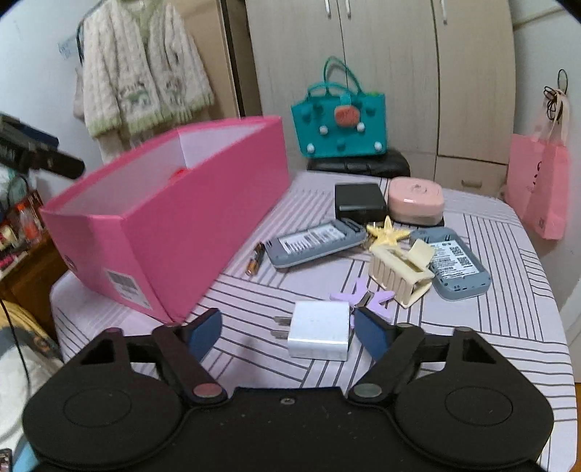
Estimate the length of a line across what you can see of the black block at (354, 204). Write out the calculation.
True size ≈ 5.9 cm
Opposite edges: (334, 205), (386, 204)
Apparent size = √((386 - 334)² + (205 - 204)²) = 52 px
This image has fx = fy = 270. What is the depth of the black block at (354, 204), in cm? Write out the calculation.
Depth = focal length × true size / apparent size = 270 × 5.9 / 52 = 30.6 cm
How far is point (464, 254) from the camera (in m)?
0.226
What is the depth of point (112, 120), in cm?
72.7
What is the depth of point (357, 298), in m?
0.206
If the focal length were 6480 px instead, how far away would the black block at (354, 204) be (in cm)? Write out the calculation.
Depth = focal length × true size / apparent size = 6480 × 5.9 / 52 = 735.2 cm
